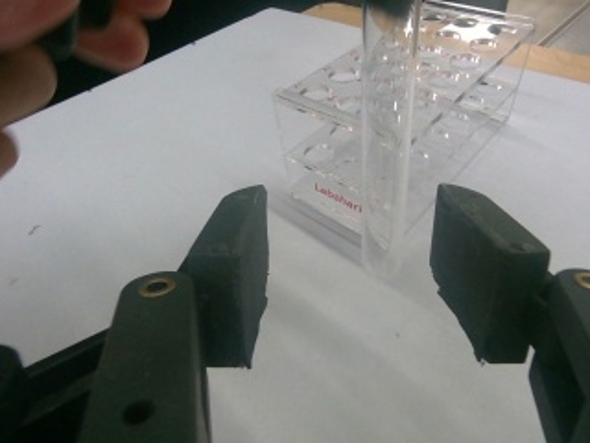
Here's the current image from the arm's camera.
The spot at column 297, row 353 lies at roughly 19 cm from the camera.
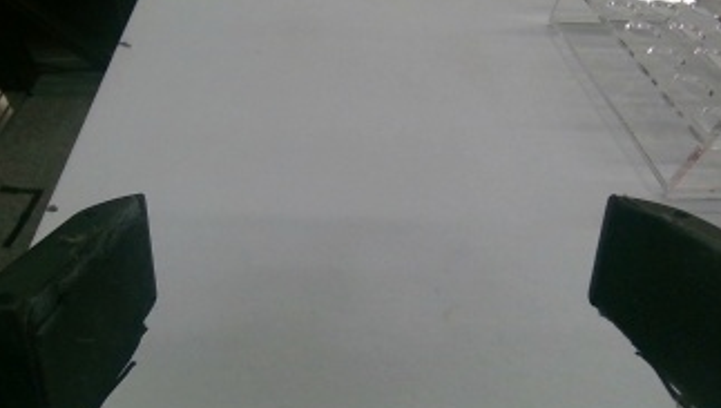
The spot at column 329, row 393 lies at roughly 15 cm from the camera.
